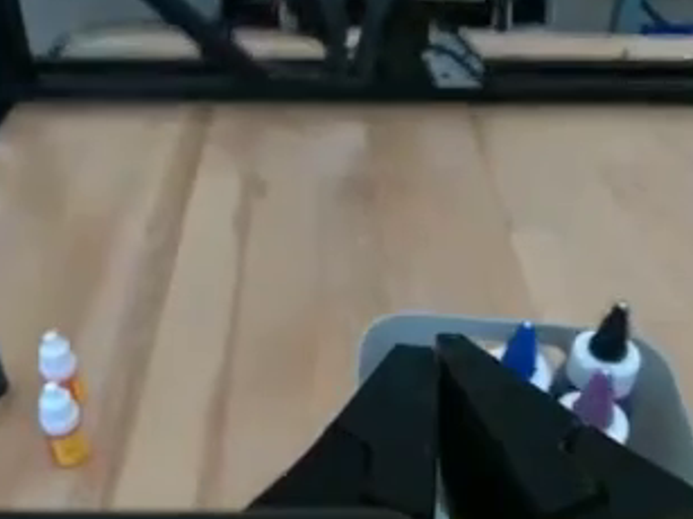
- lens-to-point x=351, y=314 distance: 46 cm.
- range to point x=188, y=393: 41 cm.
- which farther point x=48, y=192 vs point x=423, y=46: Point x=423, y=46.
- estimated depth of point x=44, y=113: 66 cm.
